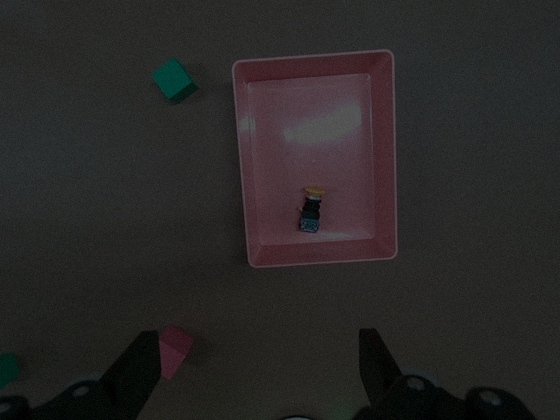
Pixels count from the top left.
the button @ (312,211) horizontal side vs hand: right
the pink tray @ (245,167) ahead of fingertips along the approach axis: 16 inches
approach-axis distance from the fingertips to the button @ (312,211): 17 inches
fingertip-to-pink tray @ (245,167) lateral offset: left 2 inches
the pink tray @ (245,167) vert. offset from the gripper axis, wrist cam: up 3 inches
